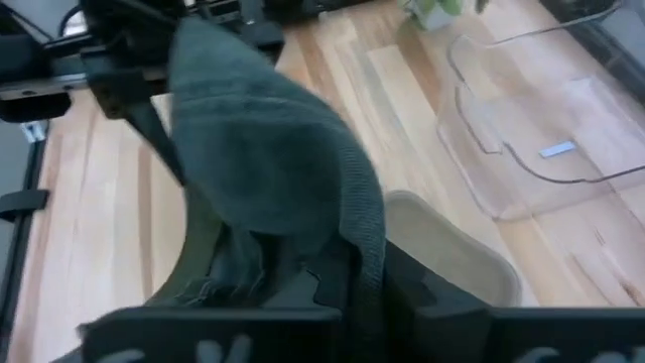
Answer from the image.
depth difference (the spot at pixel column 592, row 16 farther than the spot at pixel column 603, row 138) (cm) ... 7
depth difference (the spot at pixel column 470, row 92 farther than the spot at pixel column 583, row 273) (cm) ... 11
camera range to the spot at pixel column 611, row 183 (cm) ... 34
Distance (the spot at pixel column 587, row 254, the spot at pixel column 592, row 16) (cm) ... 33
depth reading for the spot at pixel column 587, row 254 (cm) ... 31
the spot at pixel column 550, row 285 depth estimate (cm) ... 30
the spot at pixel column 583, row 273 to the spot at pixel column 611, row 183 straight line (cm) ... 11
